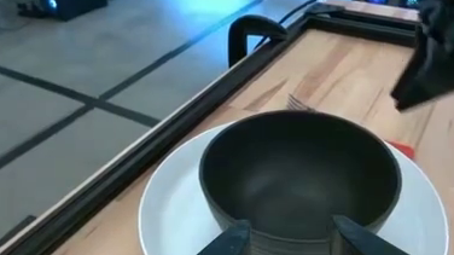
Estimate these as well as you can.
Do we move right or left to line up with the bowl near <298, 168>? To bring the tool in line with the bowl near <298, 168>, nudge it right.
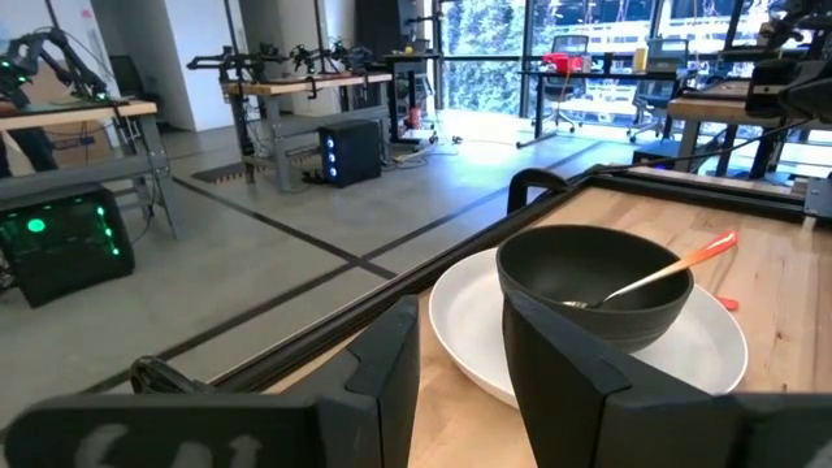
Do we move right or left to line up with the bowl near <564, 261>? To bring the tool in line with the bowl near <564, 261>, nudge it right.
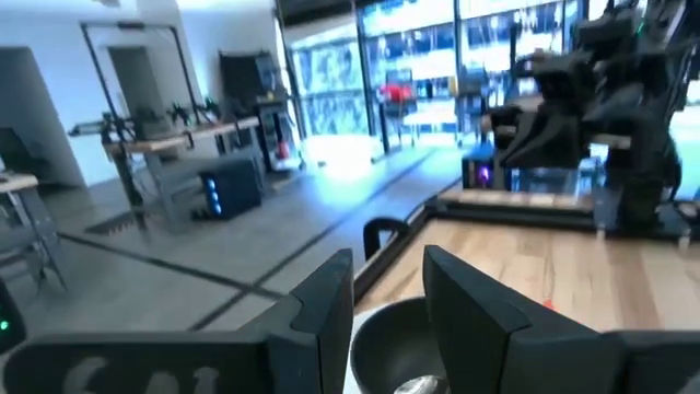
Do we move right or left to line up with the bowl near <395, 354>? To bring the tool in line with the bowl near <395, 354>, nudge it right.
